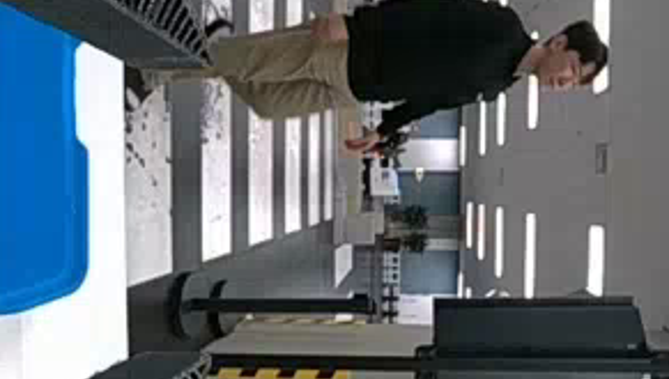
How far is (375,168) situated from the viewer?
9.365 metres

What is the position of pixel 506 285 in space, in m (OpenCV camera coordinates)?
(2.598, 1.456, 7.189)

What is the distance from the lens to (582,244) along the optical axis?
169.80 inches

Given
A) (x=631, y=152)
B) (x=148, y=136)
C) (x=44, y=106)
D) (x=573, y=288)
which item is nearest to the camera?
(x=44, y=106)

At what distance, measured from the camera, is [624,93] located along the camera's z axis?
140.90 inches

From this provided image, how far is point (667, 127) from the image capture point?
2.916 meters

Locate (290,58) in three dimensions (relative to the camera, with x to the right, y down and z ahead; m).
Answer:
(-0.146, -0.458, 1.793)

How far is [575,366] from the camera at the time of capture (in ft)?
4.874

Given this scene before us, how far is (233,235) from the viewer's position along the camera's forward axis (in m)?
3.064

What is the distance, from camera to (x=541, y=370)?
1.512 metres

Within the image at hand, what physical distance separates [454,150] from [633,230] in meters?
9.030

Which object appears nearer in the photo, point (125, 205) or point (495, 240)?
point (125, 205)

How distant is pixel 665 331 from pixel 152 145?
300.4 cm

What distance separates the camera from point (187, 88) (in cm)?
245.3

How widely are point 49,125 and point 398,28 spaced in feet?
4.769

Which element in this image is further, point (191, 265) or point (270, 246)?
point (270, 246)

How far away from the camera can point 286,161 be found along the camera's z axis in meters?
4.243

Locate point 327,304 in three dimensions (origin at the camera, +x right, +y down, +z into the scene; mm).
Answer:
(-27, 550, 2374)

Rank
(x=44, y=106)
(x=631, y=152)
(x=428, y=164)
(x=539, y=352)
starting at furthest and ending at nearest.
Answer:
(x=428, y=164) → (x=631, y=152) → (x=539, y=352) → (x=44, y=106)

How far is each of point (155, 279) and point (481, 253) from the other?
790.0 centimetres

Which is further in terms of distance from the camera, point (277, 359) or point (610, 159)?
point (610, 159)

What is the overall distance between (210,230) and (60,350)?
6.926ft

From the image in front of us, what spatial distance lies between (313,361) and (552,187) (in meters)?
4.558
